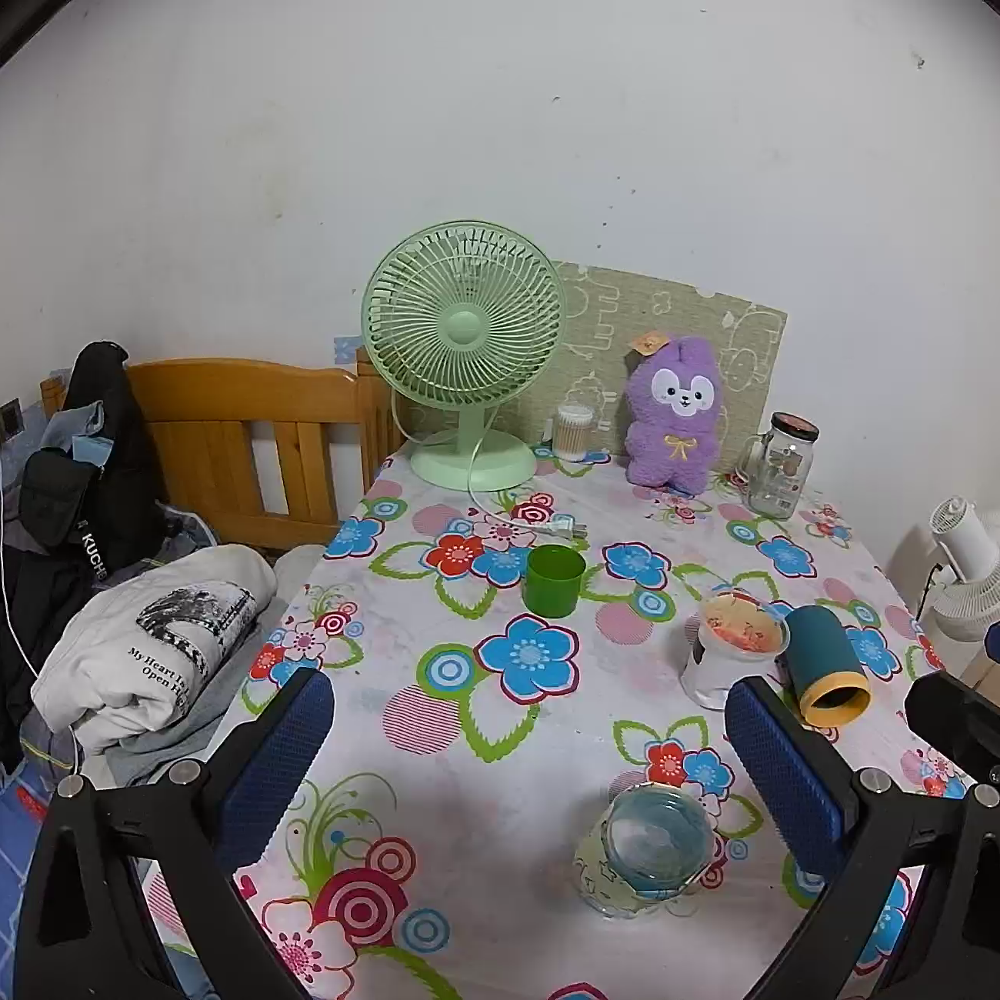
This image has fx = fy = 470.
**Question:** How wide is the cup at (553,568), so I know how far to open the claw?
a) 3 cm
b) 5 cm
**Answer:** b

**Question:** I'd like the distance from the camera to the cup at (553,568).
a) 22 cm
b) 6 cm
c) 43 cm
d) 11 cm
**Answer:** c

